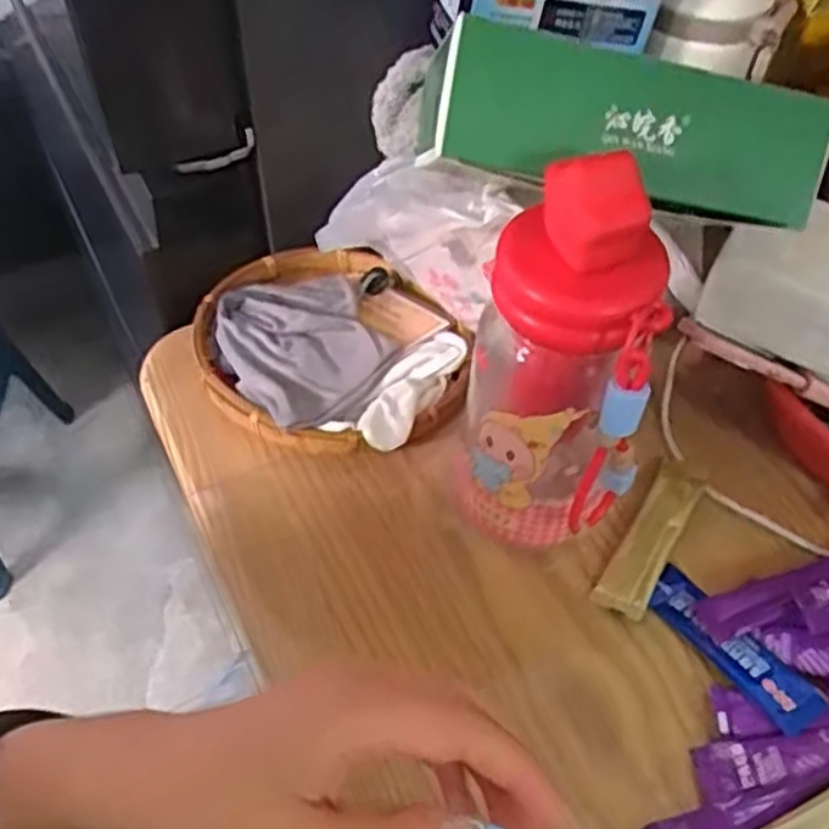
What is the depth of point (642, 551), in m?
0.422
